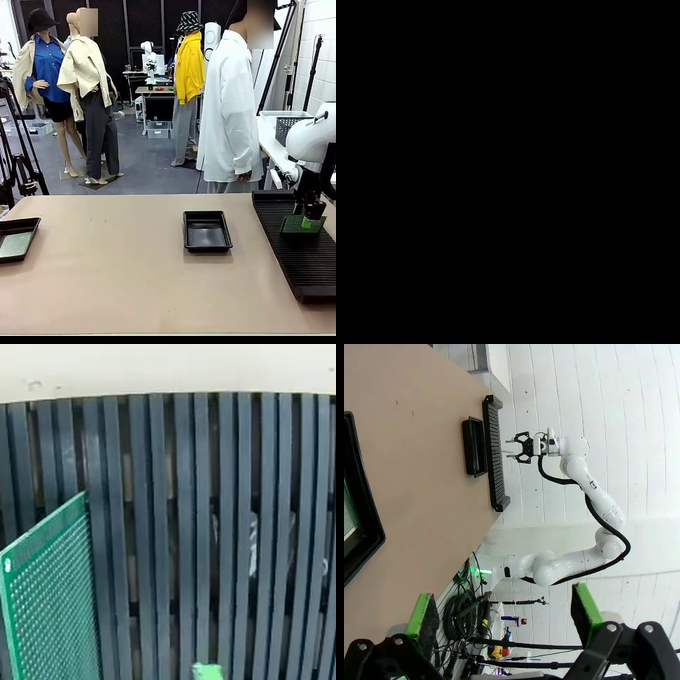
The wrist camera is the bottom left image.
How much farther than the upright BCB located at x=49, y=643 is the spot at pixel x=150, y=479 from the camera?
4.8cm
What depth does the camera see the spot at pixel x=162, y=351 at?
18.6cm
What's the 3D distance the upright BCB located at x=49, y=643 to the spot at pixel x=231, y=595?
8.5cm
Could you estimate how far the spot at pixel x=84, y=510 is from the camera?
17.3cm
